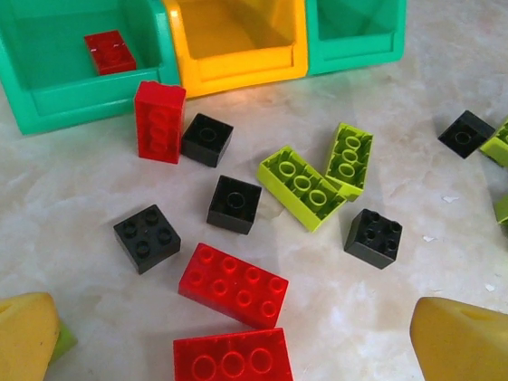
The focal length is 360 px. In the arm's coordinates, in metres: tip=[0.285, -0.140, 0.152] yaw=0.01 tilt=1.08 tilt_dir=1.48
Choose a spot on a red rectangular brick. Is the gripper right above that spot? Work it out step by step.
Red rectangular brick: pixel (233, 362)
Going straight down, the gripper lands at: (193, 374)
Gap right in the image ≈ 0.021 m
Gap up in the image ≈ 0.007 m
Image right, in the arm's axes = (cos(yaw), sin(yaw)) = (cos(0.01), sin(0.01)) = (1.000, 0.010)
Image up, in the arm's axes = (-sin(yaw), cos(yaw)) = (-0.010, 1.000)
Move = gap right * image right + gap up * image up = 0.021 * (1.000, 0.010) + 0.007 * (-0.010, 1.000) = (0.021, 0.007) m
Target = tip + move = (0.285, -0.140) + (0.021, 0.007) = (0.306, -0.133) m
Length of the move = sqrt(0.021^2 + 0.007^2) = 0.022 m
Lined up (within 0.02 m)? 0.022 >= 0.02, so no
